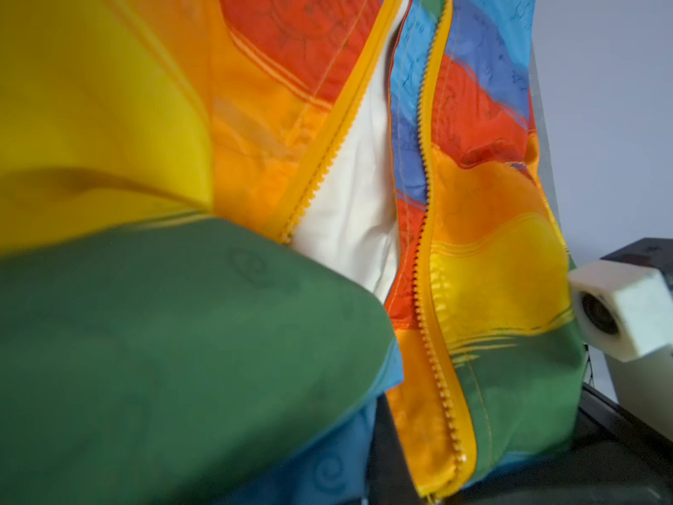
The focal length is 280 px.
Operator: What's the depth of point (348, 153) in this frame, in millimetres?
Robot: 109 mm.
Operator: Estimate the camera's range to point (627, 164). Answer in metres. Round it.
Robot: 0.39 m.
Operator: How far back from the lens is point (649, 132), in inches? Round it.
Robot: 15 in.
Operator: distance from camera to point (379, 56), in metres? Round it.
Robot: 0.12 m.
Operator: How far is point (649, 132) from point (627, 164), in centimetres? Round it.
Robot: 5 cm.
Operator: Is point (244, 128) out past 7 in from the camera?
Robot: No.
